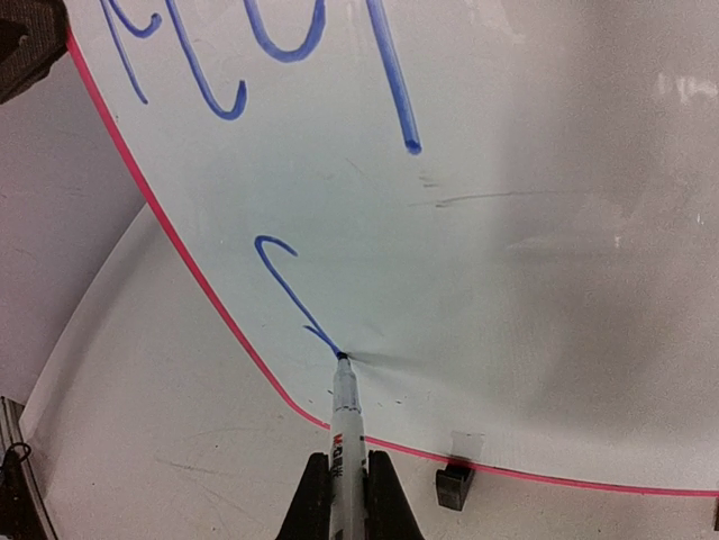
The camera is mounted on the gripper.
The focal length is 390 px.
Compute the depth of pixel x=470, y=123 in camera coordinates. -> About 0.070 meters.
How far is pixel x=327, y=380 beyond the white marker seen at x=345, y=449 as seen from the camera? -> By about 0.076 meters.
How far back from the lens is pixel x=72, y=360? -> Maybe 0.407 meters.
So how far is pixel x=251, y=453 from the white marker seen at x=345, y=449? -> Roughly 0.186 meters in a straight line.
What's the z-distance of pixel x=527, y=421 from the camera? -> Looks like 0.131 meters.
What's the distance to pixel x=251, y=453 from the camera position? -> Estimated at 0.249 meters.
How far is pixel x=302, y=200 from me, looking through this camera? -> Looks like 0.103 meters.
